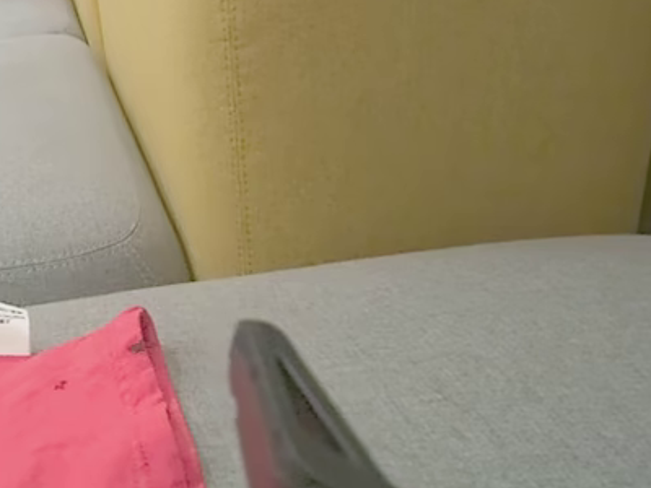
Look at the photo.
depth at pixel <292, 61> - 52.7 centimetres.
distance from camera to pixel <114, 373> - 32.3 centimetres.
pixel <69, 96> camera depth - 97.0 centimetres.
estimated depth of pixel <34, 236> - 59.3 centimetres.
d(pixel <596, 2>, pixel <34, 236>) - 40.0 centimetres.
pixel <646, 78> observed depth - 60.8 centimetres.
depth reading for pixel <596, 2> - 56.9 centimetres.
